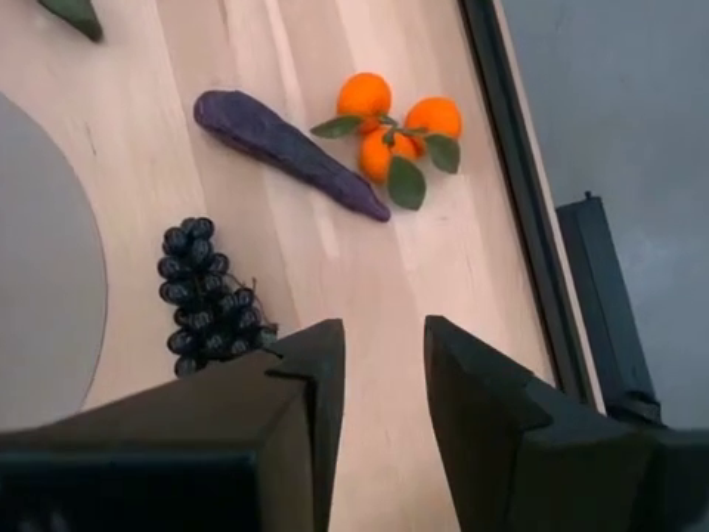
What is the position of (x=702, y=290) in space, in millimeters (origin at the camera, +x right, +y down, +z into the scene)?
(970, 69, 1361)

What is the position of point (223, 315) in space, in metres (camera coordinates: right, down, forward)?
(-0.091, 0.034, 0.327)

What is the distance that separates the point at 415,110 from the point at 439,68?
63 mm

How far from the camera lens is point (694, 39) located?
4.581 feet

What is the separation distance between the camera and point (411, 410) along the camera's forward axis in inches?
14.92

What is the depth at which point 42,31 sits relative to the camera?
0.361 m

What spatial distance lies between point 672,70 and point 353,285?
1464 millimetres

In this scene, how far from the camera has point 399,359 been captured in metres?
0.380

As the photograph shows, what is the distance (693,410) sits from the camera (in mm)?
1331

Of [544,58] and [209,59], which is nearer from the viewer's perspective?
[209,59]

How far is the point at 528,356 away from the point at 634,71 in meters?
1.323

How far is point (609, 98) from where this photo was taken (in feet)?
4.424

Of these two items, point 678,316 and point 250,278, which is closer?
point 250,278

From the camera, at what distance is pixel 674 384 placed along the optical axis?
4.349 ft

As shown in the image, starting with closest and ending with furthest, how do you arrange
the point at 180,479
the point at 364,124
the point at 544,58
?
the point at 180,479, the point at 364,124, the point at 544,58

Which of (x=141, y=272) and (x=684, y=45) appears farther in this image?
(x=684, y=45)

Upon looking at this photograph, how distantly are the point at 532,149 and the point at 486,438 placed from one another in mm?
351

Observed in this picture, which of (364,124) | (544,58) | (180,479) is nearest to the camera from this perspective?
(180,479)

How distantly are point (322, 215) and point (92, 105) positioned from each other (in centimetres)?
19.9

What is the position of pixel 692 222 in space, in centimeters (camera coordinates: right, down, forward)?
(94.5, -12.2, 136.7)

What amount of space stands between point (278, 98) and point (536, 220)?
0.225m

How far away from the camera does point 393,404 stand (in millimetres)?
378

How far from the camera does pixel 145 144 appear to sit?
36.6 centimetres
